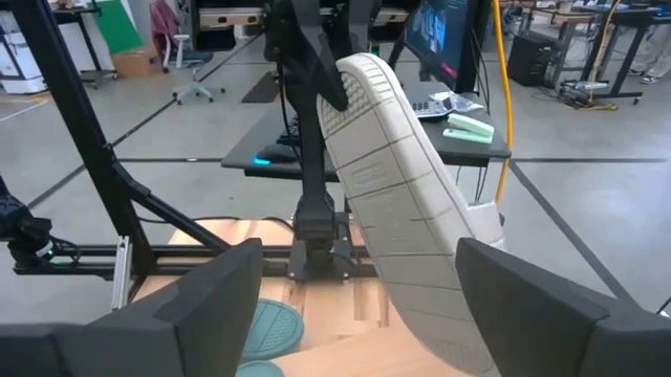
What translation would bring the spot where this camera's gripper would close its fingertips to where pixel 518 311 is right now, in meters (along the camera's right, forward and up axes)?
(0.033, -0.031, -0.010)

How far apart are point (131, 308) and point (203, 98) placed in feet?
15.39

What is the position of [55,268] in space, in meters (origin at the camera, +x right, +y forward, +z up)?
(-0.587, 0.712, -0.165)

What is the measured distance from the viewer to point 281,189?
2590 millimetres

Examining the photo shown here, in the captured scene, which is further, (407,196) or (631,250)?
(631,250)

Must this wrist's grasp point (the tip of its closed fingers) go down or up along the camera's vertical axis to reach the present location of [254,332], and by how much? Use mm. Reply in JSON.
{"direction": "down", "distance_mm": 199}

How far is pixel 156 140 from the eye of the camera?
3.31 metres

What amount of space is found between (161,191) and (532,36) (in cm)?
470.6

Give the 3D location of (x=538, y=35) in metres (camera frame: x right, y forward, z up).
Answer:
(2.673, 4.374, 2.026)

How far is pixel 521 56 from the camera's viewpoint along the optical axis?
4.42 m

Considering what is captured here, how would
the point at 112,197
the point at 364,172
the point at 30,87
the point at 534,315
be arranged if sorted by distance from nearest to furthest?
the point at 534,315 < the point at 364,172 < the point at 112,197 < the point at 30,87

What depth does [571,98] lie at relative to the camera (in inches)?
154.72

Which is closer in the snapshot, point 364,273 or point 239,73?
point 364,273

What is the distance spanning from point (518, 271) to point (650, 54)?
5.62 metres

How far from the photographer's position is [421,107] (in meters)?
1.03

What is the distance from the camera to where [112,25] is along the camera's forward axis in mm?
4733

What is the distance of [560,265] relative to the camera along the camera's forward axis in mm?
1872

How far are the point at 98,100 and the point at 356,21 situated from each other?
5248 mm

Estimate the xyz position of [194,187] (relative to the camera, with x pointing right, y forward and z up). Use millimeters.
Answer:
(-1073, 2641, 23)

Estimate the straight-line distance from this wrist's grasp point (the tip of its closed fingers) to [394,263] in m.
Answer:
0.15

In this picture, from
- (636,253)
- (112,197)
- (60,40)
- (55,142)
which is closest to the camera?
(60,40)

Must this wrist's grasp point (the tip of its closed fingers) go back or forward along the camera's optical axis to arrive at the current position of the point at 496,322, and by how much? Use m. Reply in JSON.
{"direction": "back", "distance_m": 0.022}

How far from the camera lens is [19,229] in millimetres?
655

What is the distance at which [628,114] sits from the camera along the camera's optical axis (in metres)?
3.54

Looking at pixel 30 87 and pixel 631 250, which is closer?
pixel 631 250

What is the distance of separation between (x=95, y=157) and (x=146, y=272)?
26.8cm

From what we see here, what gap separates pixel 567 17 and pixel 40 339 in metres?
5.19
